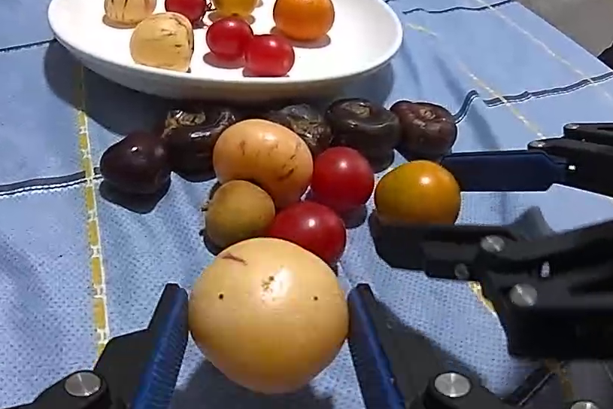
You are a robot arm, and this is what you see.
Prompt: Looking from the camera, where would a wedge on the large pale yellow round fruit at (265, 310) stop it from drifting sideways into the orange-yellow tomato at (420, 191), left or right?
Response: right

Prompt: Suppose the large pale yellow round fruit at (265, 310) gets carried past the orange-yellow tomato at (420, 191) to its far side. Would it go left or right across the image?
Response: right

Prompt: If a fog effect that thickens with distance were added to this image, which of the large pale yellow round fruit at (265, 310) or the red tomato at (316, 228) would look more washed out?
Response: the red tomato

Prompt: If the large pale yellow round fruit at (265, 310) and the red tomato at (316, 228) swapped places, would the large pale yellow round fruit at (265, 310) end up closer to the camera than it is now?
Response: no

